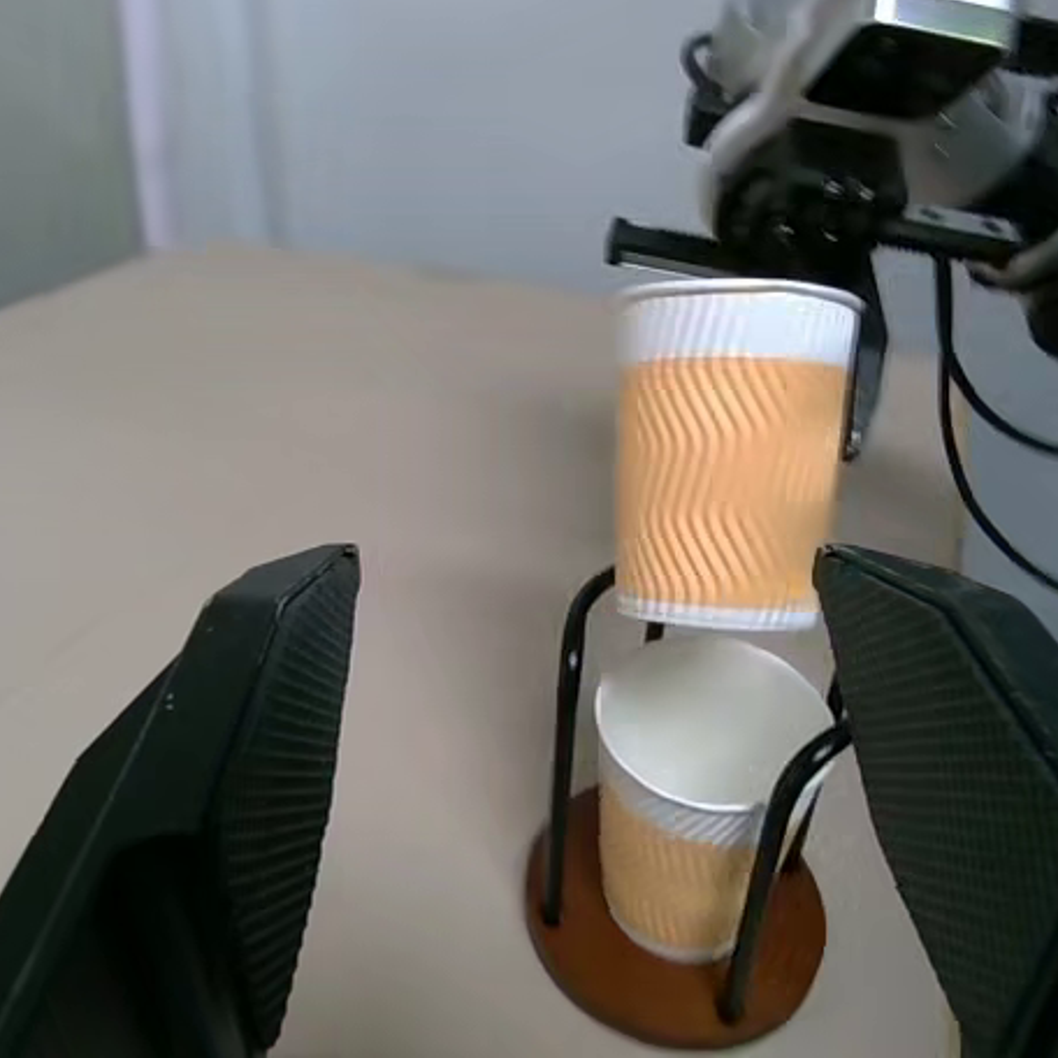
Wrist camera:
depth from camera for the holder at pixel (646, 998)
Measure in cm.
28.4
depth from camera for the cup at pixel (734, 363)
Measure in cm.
22.9
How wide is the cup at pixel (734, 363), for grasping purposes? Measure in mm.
58
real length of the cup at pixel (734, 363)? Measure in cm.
8.8
